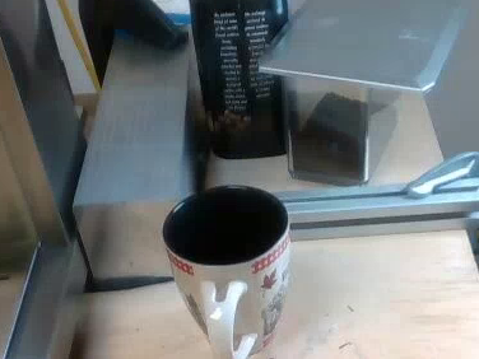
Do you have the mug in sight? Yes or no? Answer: yes
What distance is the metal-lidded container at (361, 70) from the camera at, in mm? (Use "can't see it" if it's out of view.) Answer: 599 mm
